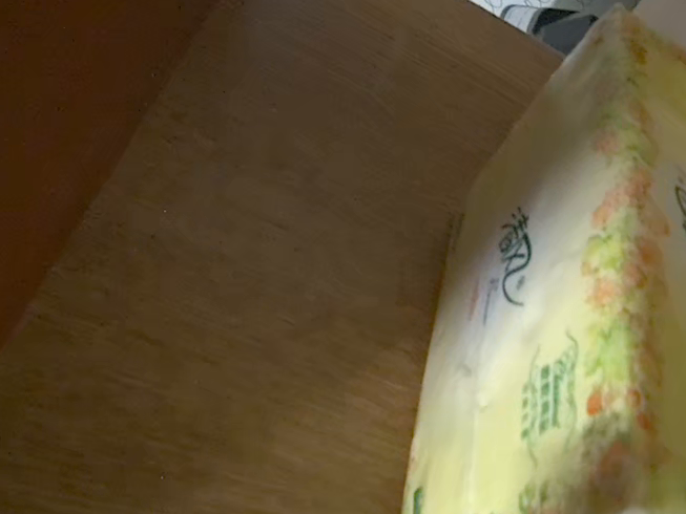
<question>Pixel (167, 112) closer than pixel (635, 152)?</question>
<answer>no</answer>
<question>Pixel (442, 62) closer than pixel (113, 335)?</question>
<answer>no</answer>
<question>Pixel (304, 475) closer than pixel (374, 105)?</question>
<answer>yes</answer>
